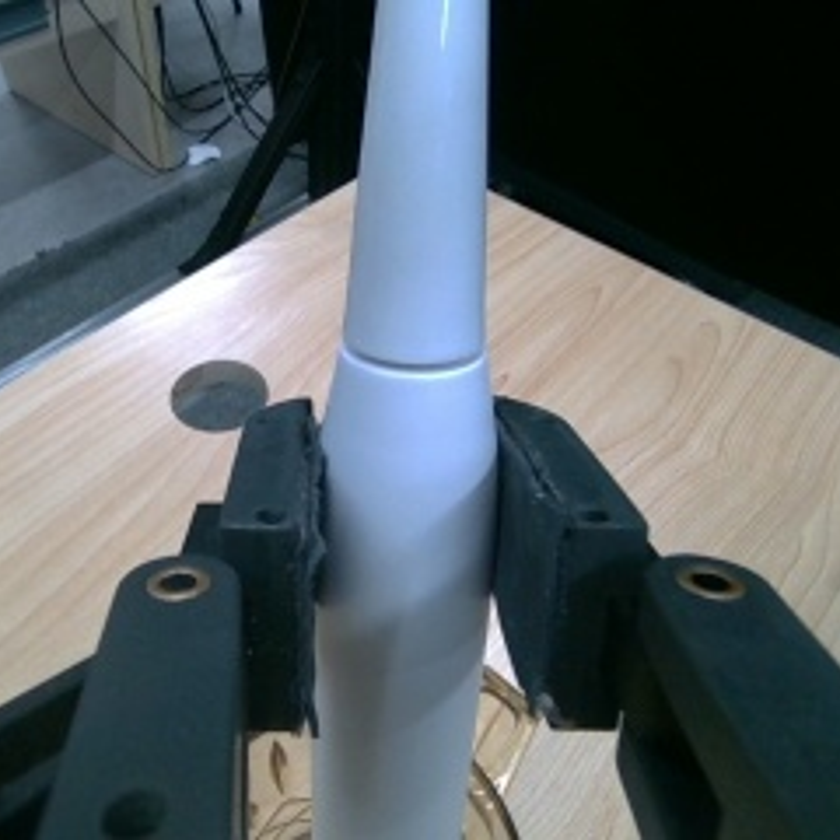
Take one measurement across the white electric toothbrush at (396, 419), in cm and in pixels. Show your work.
Actual size ≈ 2.0 cm
Edge pixels: (327, 418), (491, 422)
Size in the image = sqrt((491 - 327)^2 + (422 - 418)^2) = 164 px
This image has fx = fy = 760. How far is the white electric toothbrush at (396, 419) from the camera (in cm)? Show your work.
Depth = focal length * actual size / size in the image = 760 * 2.0 / 164 = 9.3 cm
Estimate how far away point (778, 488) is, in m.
0.351
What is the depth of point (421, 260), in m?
0.083
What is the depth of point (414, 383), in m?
0.086
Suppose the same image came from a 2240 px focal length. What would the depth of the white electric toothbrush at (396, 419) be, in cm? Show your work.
Depth = focal length * actual size / size in the image = 2240 * 2.0 / 164 = 27.3 cm
